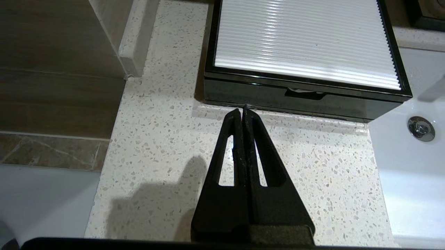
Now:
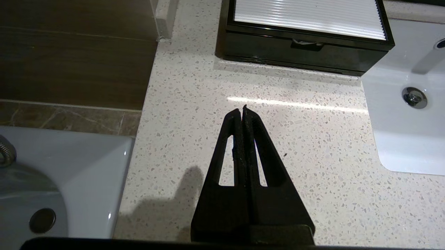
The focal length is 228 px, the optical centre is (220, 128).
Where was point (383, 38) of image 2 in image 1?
[398, 86]
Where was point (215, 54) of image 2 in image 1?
[194, 96]
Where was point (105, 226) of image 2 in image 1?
out of view
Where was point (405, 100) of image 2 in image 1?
[410, 131]
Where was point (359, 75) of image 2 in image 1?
[366, 122]
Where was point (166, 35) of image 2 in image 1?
[135, 73]
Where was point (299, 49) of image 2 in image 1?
[295, 97]
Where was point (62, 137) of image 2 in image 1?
[26, 174]
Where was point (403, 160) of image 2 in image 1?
[411, 206]
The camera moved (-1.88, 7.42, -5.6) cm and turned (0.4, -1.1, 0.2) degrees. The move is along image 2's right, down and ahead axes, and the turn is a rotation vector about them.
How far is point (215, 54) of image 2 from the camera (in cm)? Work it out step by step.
In image 1: (194, 96)
Lens distortion: small
Without the rotation = (194, 96) rotated by (-0.4, 1.1, -0.2) degrees = (198, 98)
Shift in y = 98 - 54 = 44 px
Pixels from centre = 98 - 128 = -30 px
Depth = (focal length * move down - pixels from centre * move ahead) / shift = (228 * 7.42 - (-30) * (-5.6)) / 44 = (1691.76 - 168) / 44 = 1523.76 / 44 = 34.6 cm
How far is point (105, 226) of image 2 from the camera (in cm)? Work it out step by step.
In image 1: out of view, so can't triangulate
Estimated depth ~ 43.2 cm
